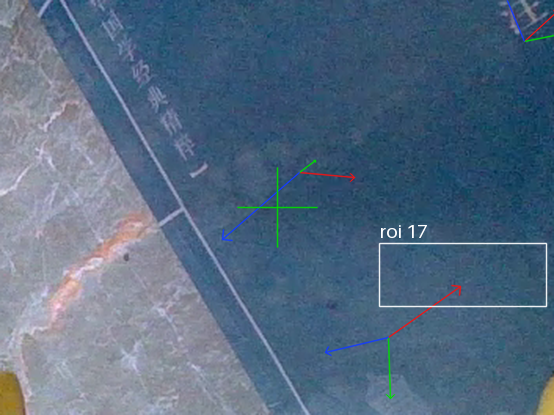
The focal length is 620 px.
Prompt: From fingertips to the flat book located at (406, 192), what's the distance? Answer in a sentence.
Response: Distance from the claw tips to the flat book located at (406, 192) is estimated at 1.5 inches.

